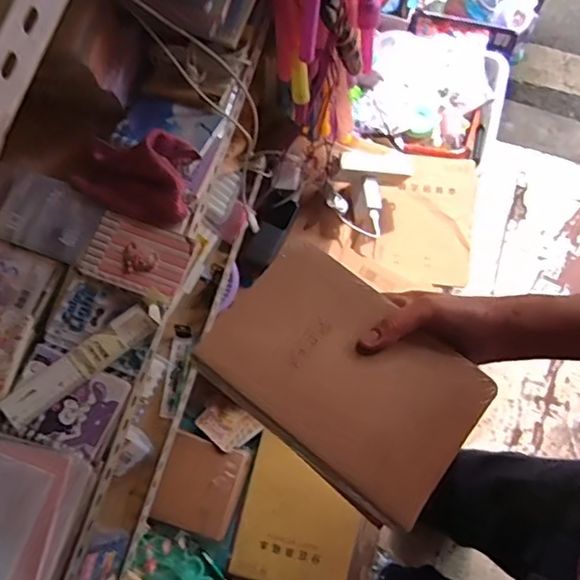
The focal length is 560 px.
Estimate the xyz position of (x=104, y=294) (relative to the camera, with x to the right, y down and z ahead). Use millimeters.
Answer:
(-194, 5, 588)

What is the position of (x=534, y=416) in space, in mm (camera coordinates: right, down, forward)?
(580, 300, 1334)

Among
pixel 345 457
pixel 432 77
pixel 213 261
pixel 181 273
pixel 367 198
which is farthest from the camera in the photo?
pixel 432 77

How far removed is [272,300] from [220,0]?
0.330 metres

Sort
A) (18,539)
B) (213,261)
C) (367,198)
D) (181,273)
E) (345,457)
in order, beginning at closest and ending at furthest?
1. (345,457)
2. (18,539)
3. (181,273)
4. (213,261)
5. (367,198)

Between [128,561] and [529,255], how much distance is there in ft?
3.886

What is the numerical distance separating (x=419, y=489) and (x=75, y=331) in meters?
0.371

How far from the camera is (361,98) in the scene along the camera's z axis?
1.249 meters

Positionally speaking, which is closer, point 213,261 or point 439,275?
point 213,261

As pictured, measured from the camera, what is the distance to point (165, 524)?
92.2 centimetres

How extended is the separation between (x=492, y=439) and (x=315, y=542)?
0.593m

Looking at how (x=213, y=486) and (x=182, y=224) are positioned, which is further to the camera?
(x=213, y=486)

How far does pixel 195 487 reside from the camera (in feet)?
3.047

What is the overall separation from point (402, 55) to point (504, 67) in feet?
0.788

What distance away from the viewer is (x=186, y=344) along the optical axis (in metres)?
0.886

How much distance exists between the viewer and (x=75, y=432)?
0.537 metres

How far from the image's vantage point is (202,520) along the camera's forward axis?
36.31 inches

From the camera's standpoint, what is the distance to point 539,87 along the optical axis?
182.5cm

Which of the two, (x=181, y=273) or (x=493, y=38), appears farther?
(x=493, y=38)

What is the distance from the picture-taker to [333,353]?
45.6 centimetres

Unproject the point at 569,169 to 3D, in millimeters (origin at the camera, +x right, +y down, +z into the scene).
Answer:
(766, -330, 1545)

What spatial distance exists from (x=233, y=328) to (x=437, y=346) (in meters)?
0.170

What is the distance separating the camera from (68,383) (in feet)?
1.807
